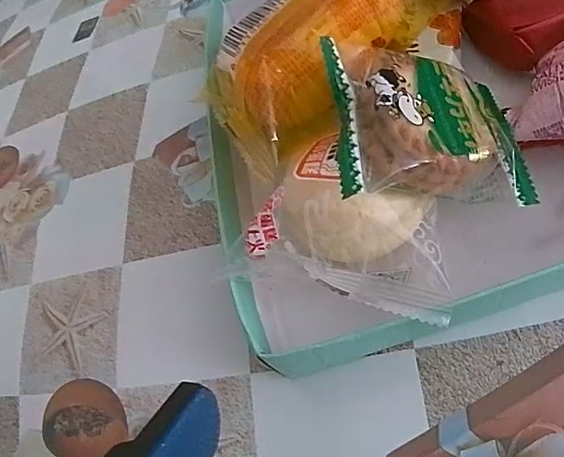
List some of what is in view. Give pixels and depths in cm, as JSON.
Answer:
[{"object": "orange bag", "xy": [301, 41], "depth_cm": 17.6}, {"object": "green-edged cookie pack", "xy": [421, 126], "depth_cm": 15.9}, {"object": "red box", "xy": [535, 17], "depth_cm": 20.6}]

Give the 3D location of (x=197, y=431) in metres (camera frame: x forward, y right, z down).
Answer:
(0.101, -0.019, 0.041)

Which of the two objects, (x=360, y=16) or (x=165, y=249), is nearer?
(x=360, y=16)

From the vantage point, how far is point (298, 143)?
0.18 m

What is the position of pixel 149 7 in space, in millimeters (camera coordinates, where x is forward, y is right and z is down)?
(356, -107, -161)

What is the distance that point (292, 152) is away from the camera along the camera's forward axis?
0.18 metres

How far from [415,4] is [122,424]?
8.51 inches

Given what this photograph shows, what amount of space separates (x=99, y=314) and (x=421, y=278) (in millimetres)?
158

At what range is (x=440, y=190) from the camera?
0.555 ft

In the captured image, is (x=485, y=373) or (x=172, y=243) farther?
(x=172, y=243)

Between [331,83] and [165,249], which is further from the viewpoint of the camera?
[165,249]

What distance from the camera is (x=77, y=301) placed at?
9.69 inches

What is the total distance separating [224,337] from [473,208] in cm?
11.6

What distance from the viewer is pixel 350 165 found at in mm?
154

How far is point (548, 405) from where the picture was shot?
157 mm

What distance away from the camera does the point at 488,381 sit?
0.556ft

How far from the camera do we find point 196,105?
0.931ft

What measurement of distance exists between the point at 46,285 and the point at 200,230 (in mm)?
96
